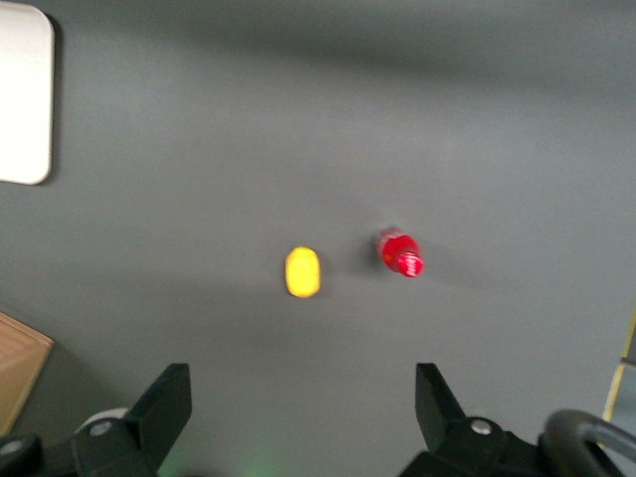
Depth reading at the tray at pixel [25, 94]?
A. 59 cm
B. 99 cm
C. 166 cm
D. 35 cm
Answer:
A
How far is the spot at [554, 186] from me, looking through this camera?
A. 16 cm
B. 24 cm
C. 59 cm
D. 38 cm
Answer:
C
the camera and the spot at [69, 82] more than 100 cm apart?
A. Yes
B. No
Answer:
B
